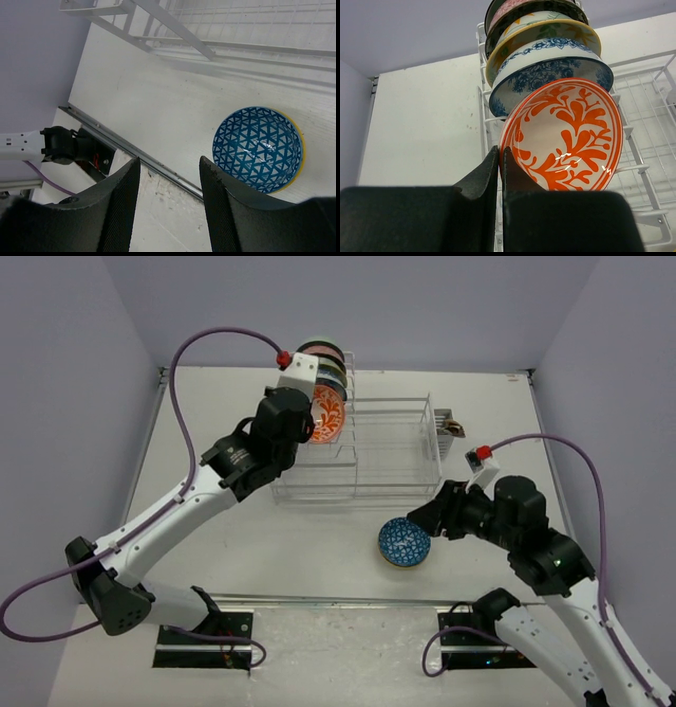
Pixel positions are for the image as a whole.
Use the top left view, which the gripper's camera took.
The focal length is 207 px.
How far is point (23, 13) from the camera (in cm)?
61.1
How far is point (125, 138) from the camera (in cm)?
53.5
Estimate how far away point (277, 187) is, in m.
0.249
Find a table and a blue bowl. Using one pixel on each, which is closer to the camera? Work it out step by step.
Table: at (152, 99), depth ~ 49.2 cm
Blue bowl: at (257, 149), depth ~ 31.1 cm
Compare the depths: 31.1 < 49.2
Closer to the camera: blue bowl
